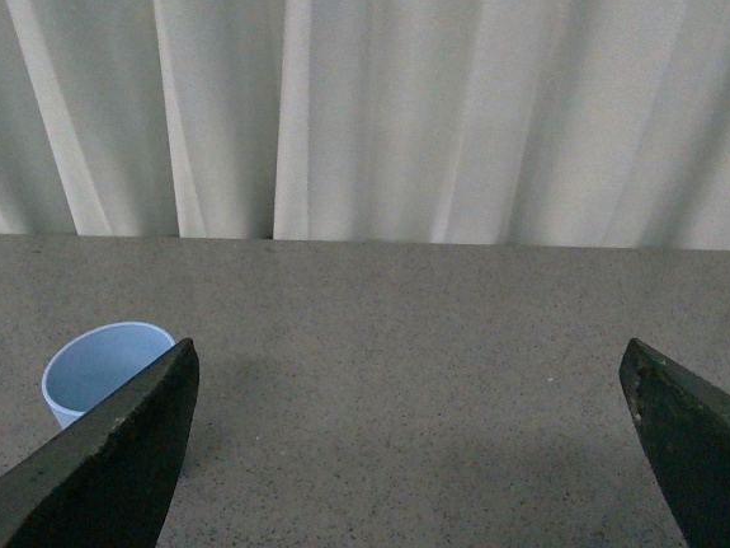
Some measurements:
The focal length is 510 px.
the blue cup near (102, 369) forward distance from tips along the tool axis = 17.9 cm
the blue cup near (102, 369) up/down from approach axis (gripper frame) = 17.2 cm down
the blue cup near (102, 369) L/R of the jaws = left
